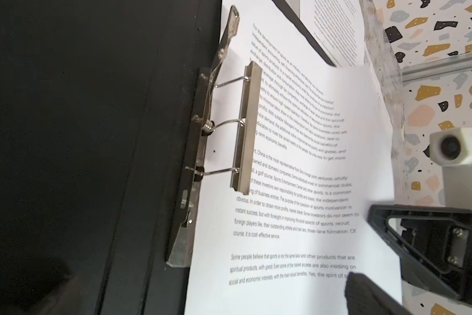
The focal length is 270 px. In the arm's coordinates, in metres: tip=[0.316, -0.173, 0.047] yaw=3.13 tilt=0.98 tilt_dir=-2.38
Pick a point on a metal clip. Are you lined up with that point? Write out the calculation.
Metal clip: at (246, 129)
Spot straight below the gripper: (155, 274)
Offset right in the picture ≈ 0.039 m
Offset up in the picture ≈ 0.062 m
Picture right, in the arm's axes = (cos(yaw), sin(yaw)) = (cos(3.13), sin(3.13)) = (-1.000, 0.012)
Picture up, in the arm's axes = (-sin(yaw), cos(yaw)) = (-0.012, -1.000)
Move = offset right × picture right + offset up × picture up = 0.039 × (-1.000, 0.012) + 0.062 × (-0.012, -1.000) = (-0.040, -0.062) m
Goal = tip + move = (0.316, -0.173) + (-0.040, -0.062) = (0.276, -0.235) m
Distance to move = √((-0.040)² + (-0.062)²) = 0.074 m
Lined up (within 0.02 m)? 0.074 ≥ 0.02, so no
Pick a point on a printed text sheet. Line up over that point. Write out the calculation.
Printed text sheet: at (292, 179)
Spot straight below the gripper: (155, 274)
Offset right in the picture ≈ 0.130 m
Offset up in the picture ≈ 0.040 m
Picture right, in the arm's axes = (cos(yaw), sin(yaw)) = (cos(3.13), sin(3.13)) = (-1.000, 0.012)
Picture up, in the arm's axes = (-sin(yaw), cos(yaw)) = (-0.012, -1.000)
Move = offset right × picture right + offset up × picture up = 0.130 × (-1.000, 0.012) + 0.040 × (-0.012, -1.000) = (-0.130, -0.038) m
Goal = tip + move = (0.316, -0.173) + (-0.130, -0.038) = (0.186, -0.211) m
Distance to move = √((-0.130)² + (-0.038)²) = 0.135 m
Lined up to begin with (within 0.02 m)? 0.135 ≥ 0.02, so no
